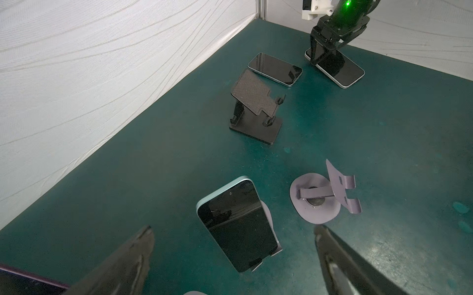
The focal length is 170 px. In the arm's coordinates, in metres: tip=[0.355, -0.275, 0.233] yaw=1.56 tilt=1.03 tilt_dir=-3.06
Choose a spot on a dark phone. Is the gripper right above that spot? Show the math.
Dark phone: pixel (232, 215)
Going straight down, the gripper lands at: (248, 244)
Gap right in the image ≈ -0.014 m
Gap up in the image ≈ 0.027 m
Image right, in the arm's axes = (cos(yaw), sin(yaw)) = (cos(1.56), sin(1.56)) = (0.011, 1.000)
Image up, in the arm's axes = (-sin(yaw), cos(yaw)) = (-1.000, 0.011)
Move = gap right × image right + gap up × image up = -0.014 × (0.011, 1.000) + 0.027 × (-1.000, 0.011) = (-0.027, -0.014) m
Goal = tip + move = (0.355, -0.275) + (-0.027, -0.014) = (0.328, -0.289) m
Length of the move = √((-0.027)² + (-0.014)²) = 0.030 m
Lined up (within 0.02 m)? 0.030 ≥ 0.02, so no
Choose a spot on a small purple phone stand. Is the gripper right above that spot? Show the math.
Small purple phone stand: pixel (317, 195)
Going straight down, the gripper lands at: (248, 244)
Gap right in the image ≈ 0.120 m
Gap up in the image ≈ 0.068 m
Image right, in the arm's axes = (cos(yaw), sin(yaw)) = (cos(1.56), sin(1.56)) = (0.011, 1.000)
Image up, in the arm's axes = (-sin(yaw), cos(yaw)) = (-1.000, 0.011)
Move = gap right × image right + gap up × image up = 0.120 × (0.011, 1.000) + 0.068 × (-1.000, 0.011) = (-0.067, 0.121) m
Goal = tip + move = (0.355, -0.275) + (-0.067, 0.121) = (0.288, -0.154) m
Length of the move = √((-0.067)² + 0.121²) = 0.138 m
Lined up (within 0.02 m)? 0.138 ≥ 0.02, so no
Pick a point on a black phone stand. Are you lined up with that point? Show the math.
Black phone stand: pixel (250, 105)
Going straight down, the gripper lands at: (248, 244)
Gap right in the image ≈ 0.017 m
Gap up in the image ≈ 0.207 m
Image right, in the arm's axes = (cos(yaw), sin(yaw)) = (cos(1.56), sin(1.56)) = (0.011, 1.000)
Image up, in the arm's axes = (-sin(yaw), cos(yaw)) = (-1.000, 0.011)
Move = gap right × image right + gap up × image up = 0.017 × (0.011, 1.000) + 0.207 × (-1.000, 0.011) = (-0.207, 0.019) m
Goal = tip + move = (0.355, -0.275) + (-0.207, 0.019) = (0.148, -0.256) m
Length of the move = √((-0.207)² + 0.019²) = 0.208 m
Lined up (within 0.02 m)? 0.208 ≥ 0.02, so no
